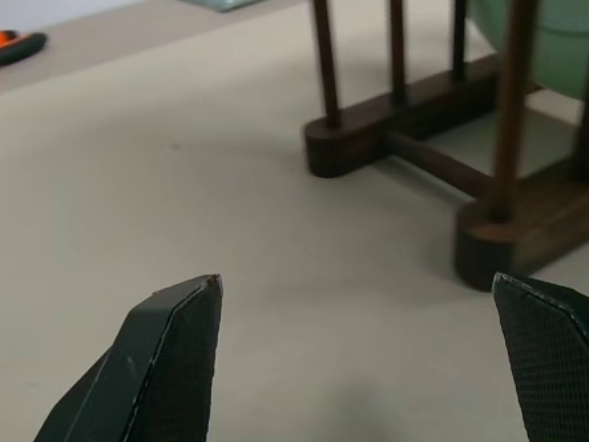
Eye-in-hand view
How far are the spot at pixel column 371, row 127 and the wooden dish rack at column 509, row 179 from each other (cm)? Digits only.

9

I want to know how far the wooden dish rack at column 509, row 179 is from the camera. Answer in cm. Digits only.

16

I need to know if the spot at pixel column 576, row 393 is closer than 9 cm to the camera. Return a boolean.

True

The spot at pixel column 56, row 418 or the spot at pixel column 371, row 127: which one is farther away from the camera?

spot at pixel column 371, row 127

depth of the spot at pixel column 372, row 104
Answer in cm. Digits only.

25

